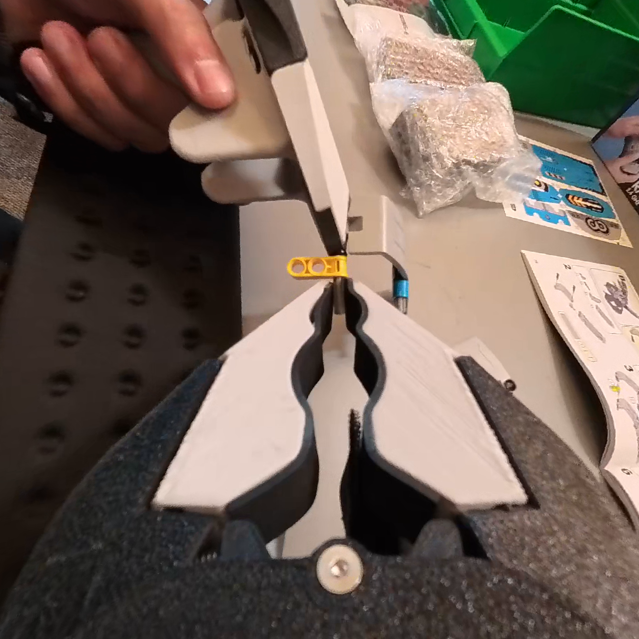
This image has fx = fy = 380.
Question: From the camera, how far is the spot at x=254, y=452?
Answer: That's 7.3 cm.

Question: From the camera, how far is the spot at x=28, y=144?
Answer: That's 100.8 cm.

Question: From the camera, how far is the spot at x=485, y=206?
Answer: That's 33.9 cm.

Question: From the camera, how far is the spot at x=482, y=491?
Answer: That's 6.3 cm.

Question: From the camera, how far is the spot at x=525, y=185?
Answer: That's 33.3 cm.

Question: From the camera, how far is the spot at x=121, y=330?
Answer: That's 17.6 cm.

